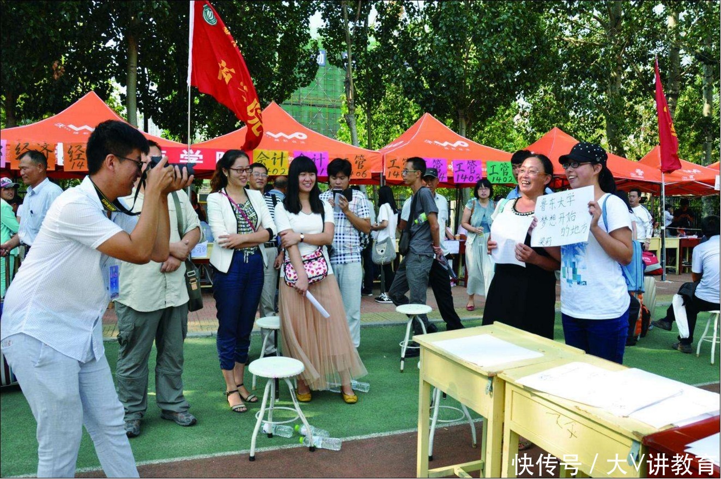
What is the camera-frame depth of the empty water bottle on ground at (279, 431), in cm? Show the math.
Edge pixels: (262, 427), (293, 432)
True size across the line of sight ≈ 20.7 cm
Size in the image = √((293 - 262)² + (432 - 427)²) = 31 px
Focal length ≈ 530 px
Distance from the camera = focal length × true size / size in the image = 530 × 20.7 / 31 = 353.9 cm
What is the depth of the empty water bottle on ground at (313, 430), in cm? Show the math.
Edge pixels: (294, 429), (328, 432)
True size across the line of sight ≈ 22.7 cm
Size in the image = √((328 - 294)² + (432 - 429)²) = 34 px
Distance from the camera = focal length × true size / size in the image = 530 × 22.7 / 34 = 353.9 cm
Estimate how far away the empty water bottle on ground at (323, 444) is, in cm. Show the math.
Edge pixels: (299, 438), (341, 445)
True size across the line of sight ≈ 26.3 cm
Size in the image = √((341 - 299)² + (445 - 438)²) = 43 px
Distance from the camera = focal length × true size / size in the image = 530 × 26.3 / 43 = 324.2 cm
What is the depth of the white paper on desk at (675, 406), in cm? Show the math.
Edge pixels: (631, 417), (718, 393)
True size across the line of sight ≈ 29.3 cm
Size in the image = √((718 - 631)² + (417 - 393)²) = 90 px
Distance from the camera = focal length × true size / size in the image = 530 × 29.3 / 90 = 172.5 cm
